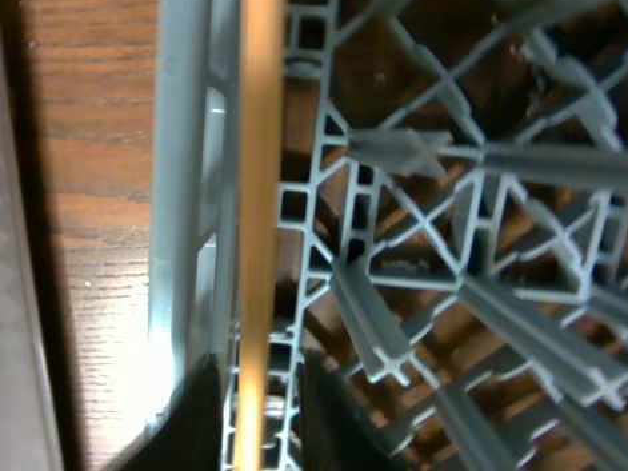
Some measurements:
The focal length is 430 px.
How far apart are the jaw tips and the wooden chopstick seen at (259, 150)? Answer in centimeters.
5.1
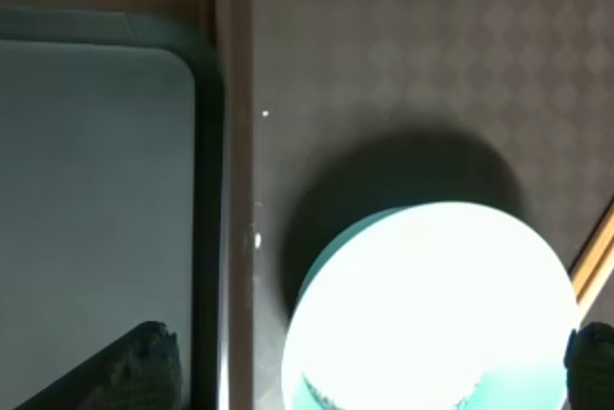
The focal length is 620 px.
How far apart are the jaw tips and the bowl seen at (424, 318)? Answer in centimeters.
18.5
